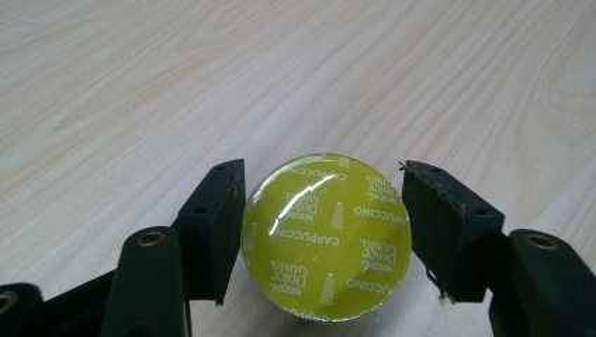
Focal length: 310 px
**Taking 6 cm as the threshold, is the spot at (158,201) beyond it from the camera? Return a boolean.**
True

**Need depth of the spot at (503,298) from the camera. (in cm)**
7 cm.

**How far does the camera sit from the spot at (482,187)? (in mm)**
145 mm.

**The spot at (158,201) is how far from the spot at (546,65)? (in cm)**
23 cm.

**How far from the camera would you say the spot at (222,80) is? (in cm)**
16 cm.

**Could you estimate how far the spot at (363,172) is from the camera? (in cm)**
9 cm.

